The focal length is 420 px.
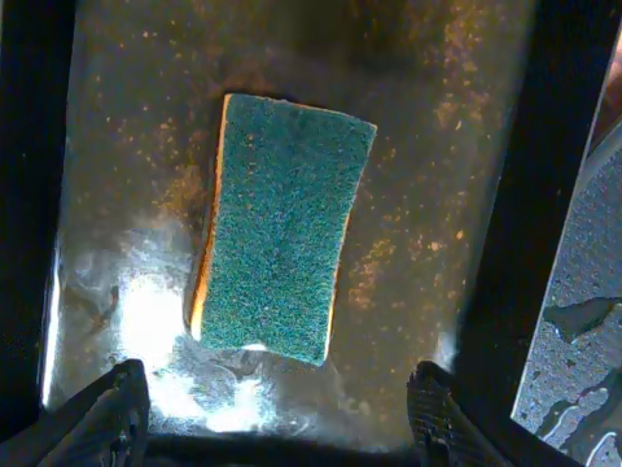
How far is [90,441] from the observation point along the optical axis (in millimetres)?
66

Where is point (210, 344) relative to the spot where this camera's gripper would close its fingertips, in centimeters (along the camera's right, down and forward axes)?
(-2.8, 0.6, 5.3)

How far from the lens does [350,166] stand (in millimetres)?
143

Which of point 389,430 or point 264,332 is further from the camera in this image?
point 389,430

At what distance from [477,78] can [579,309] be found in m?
0.116

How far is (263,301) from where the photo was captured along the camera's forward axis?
0.147m

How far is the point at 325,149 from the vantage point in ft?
0.461

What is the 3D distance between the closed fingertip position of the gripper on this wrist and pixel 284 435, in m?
0.107

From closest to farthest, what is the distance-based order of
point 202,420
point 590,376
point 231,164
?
point 231,164
point 202,420
point 590,376

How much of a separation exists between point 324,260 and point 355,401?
0.079 metres

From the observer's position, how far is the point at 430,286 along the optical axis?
18.5 centimetres

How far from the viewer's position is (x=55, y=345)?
162 mm

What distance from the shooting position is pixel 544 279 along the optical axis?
152 mm

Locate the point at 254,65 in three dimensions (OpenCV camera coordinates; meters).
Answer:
(-0.022, -0.064, 0.159)

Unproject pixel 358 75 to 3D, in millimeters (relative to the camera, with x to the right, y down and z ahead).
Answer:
(18, -62, 166)

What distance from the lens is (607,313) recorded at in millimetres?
205

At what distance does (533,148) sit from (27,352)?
0.676ft

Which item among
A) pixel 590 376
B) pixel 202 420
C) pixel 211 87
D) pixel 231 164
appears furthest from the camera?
pixel 590 376

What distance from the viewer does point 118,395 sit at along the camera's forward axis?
0.255 feet

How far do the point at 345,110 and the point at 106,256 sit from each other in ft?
0.362

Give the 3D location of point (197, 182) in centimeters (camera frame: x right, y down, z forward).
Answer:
(-4.5, -2.0, 16.2)

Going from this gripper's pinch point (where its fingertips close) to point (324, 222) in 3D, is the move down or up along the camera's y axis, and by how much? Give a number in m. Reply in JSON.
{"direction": "up", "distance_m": 0.038}

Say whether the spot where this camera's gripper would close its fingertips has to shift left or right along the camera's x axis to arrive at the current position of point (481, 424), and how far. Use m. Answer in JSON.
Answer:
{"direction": "right", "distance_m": 0.035}

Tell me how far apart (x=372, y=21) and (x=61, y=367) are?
0.609 ft

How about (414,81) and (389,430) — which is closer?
(414,81)

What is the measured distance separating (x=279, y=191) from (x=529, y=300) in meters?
0.098
